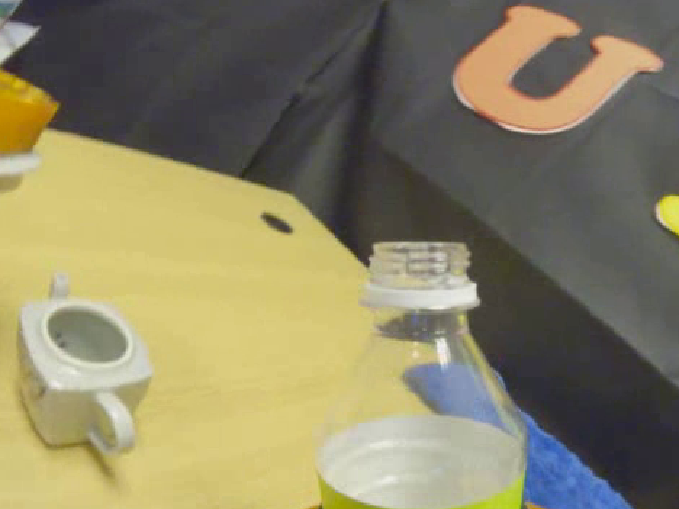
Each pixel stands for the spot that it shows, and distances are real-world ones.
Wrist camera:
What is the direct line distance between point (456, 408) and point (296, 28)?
My estimate is 34.2 in.
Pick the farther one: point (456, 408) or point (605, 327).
Point (605, 327) lies farther out.
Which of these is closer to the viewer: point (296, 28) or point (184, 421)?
Closer: point (184, 421)
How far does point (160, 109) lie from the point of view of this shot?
Close to 31.4 in.
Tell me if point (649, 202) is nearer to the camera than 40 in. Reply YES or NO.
YES
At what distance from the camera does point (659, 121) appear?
19.4 in.
